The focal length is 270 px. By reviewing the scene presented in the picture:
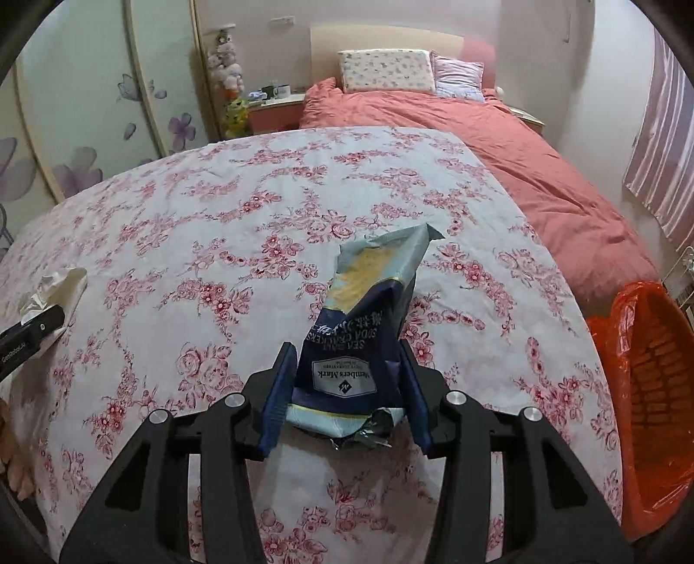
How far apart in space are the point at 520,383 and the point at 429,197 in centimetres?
16.2

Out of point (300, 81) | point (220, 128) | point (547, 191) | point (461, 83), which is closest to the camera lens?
point (547, 191)

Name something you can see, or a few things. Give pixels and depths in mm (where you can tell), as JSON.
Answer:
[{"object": "paper", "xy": [52, 291]}, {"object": "orange bag", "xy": [642, 391]}, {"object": "coral duvet", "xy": [499, 143], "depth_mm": 988}, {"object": "dark blue cracker wrapper", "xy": [360, 330], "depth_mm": 104}]

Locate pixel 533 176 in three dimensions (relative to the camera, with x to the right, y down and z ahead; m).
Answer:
(0.722, -0.411, 0.792)

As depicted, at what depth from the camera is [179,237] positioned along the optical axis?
0.618 feet

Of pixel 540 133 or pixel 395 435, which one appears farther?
pixel 540 133

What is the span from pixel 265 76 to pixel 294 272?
7.253ft

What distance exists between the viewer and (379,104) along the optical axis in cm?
126.8

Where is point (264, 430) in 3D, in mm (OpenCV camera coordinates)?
(-24, 42, 66)

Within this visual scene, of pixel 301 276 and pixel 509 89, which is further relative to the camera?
pixel 509 89

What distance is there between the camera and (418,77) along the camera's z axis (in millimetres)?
1428

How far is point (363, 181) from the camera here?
227 mm

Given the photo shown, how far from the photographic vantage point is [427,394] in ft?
0.257

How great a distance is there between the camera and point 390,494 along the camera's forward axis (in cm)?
8.5

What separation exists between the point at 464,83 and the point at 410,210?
2083 millimetres

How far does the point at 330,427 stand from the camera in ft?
0.301

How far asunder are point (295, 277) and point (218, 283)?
0.168ft

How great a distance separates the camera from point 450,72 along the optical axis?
1426 millimetres
